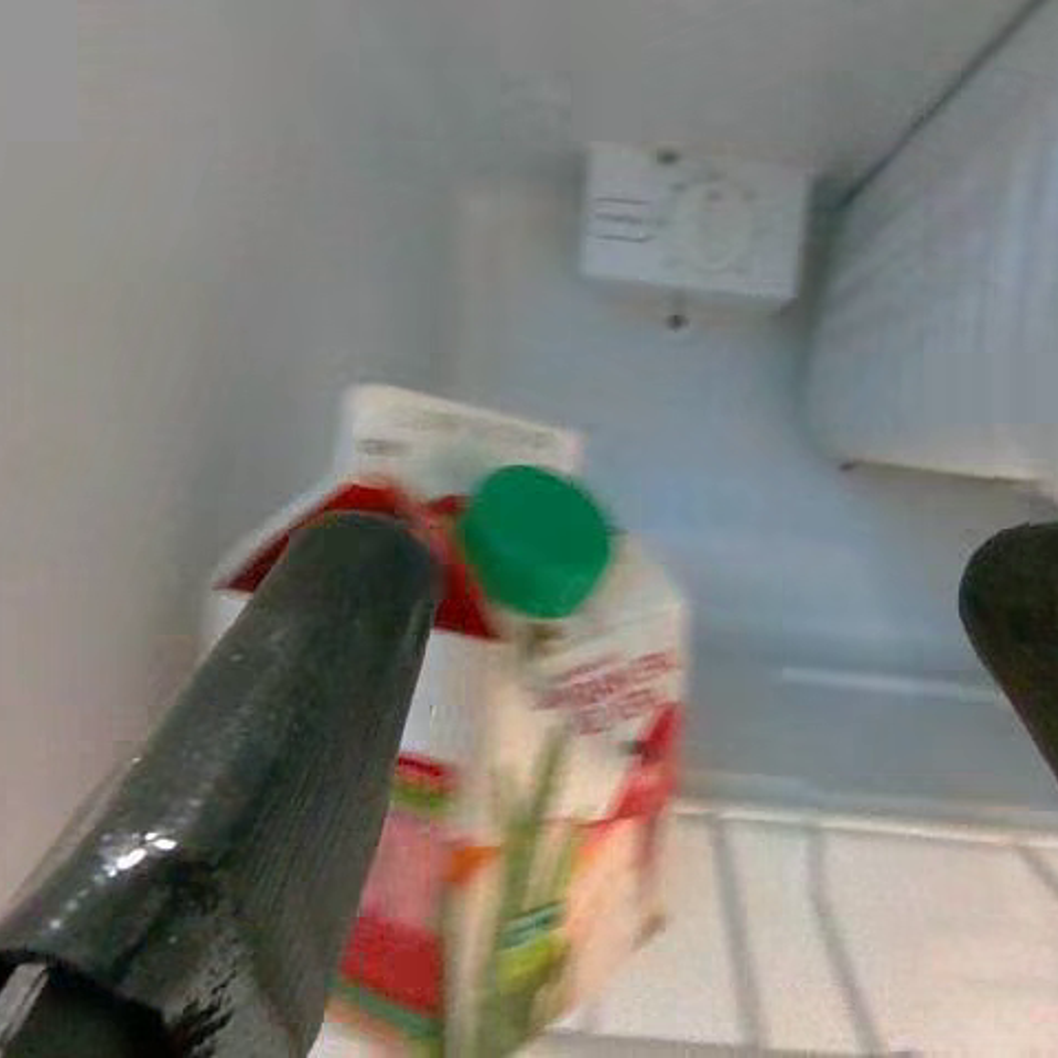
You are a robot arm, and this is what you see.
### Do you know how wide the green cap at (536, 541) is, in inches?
1.0 inches

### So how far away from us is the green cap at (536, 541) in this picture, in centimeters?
15.1 centimeters

